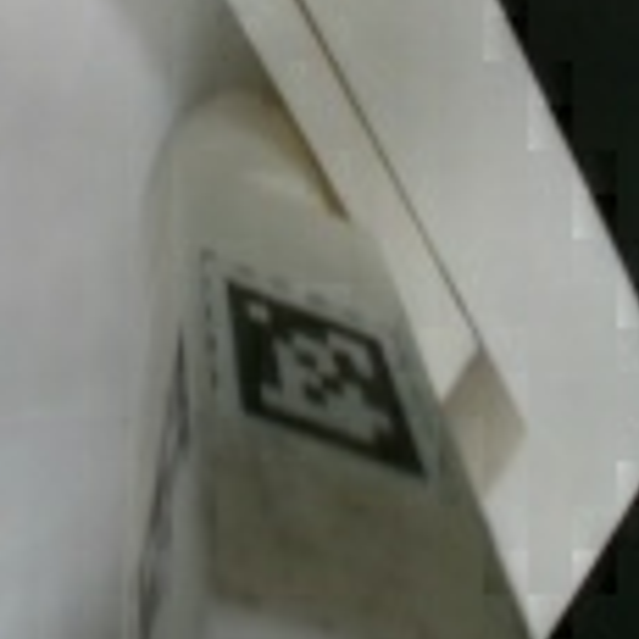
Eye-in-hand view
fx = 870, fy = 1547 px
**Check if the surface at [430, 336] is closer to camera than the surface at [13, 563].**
Yep

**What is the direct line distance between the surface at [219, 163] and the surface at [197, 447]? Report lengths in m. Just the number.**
0.054

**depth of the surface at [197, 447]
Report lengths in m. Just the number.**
0.079

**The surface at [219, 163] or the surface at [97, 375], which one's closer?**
surface at [219, 163]

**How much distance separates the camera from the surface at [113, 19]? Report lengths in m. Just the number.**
0.143

